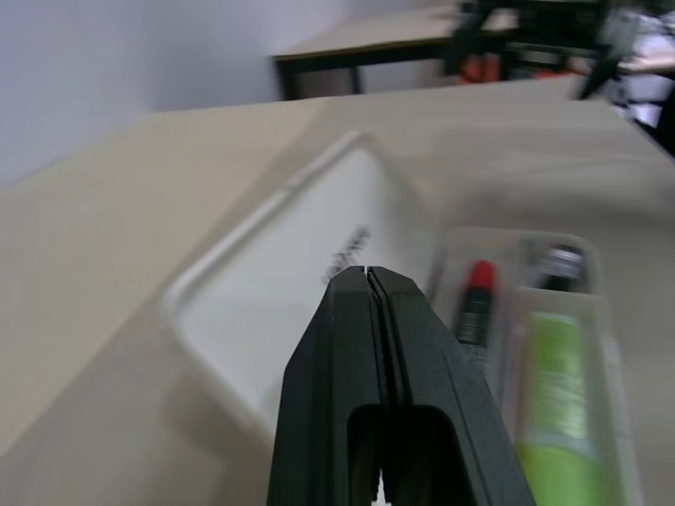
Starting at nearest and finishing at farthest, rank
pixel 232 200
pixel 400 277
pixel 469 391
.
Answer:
pixel 469 391 < pixel 400 277 < pixel 232 200

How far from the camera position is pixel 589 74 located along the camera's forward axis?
27.9 cm

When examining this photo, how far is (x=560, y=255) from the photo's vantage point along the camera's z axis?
0.879 ft

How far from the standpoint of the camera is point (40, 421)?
217 mm

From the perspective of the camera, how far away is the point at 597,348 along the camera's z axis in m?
0.209

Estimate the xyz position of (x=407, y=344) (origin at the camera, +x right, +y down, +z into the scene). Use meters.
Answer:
(0.011, 0.014, 0.066)

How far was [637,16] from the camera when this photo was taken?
0.844 feet

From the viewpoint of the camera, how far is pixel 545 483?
0.510 feet

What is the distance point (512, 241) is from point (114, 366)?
0.272 metres

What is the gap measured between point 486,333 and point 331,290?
0.164 meters

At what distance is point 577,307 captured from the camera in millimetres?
233

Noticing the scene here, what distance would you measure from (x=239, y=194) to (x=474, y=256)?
0.256m

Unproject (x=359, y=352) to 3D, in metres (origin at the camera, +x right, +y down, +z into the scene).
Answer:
(0.003, 0.015, 0.065)

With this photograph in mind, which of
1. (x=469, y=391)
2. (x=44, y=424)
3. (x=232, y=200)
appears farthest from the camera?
(x=232, y=200)

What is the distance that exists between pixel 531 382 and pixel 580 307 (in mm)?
67

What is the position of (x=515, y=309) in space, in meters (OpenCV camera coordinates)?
(0.102, 0.031, 0.237)

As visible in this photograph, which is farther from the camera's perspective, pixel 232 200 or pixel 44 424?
pixel 232 200

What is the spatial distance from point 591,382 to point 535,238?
4.96 inches

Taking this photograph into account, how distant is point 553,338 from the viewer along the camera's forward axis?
0.707 ft

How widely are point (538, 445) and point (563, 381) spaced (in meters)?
0.040

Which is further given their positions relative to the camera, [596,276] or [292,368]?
[596,276]

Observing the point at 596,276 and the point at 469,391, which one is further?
the point at 596,276

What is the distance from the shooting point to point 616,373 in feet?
0.644
